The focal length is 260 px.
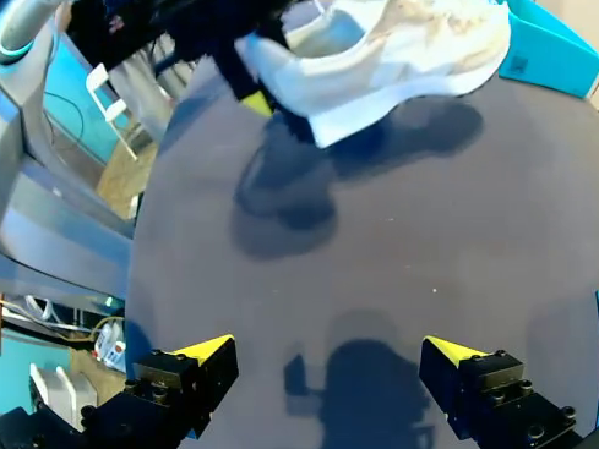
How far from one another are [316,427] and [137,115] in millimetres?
1457

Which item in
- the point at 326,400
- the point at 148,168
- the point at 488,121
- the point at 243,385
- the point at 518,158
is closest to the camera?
the point at 326,400

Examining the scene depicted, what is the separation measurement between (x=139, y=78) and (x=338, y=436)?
4.588ft

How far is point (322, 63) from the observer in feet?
0.56

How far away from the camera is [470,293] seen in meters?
0.21

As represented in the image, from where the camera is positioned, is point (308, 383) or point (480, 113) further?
point (480, 113)

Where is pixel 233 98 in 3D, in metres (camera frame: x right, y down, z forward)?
(-0.124, -0.229, 0.418)

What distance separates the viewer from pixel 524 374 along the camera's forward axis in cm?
15.2

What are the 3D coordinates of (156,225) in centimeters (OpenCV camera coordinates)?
(-21.2, -0.2, 33.9)

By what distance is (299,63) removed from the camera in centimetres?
17.6

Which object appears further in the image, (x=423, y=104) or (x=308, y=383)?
(x=423, y=104)

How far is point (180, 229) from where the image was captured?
0.32m

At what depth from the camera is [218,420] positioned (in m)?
0.21

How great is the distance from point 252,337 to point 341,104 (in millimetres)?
237

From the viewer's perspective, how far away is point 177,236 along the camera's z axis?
320 millimetres

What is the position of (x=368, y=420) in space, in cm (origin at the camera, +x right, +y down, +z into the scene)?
(5.9, 18.2, 18.3)

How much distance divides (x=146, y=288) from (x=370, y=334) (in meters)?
0.29

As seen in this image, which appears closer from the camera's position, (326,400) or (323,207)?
(326,400)

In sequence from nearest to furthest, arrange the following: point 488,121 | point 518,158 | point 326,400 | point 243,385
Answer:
point 326,400 → point 243,385 → point 518,158 → point 488,121

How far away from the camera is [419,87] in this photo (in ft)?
0.64

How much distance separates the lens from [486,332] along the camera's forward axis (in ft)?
0.61

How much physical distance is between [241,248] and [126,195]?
182.1cm

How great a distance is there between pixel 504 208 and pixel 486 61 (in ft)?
0.55
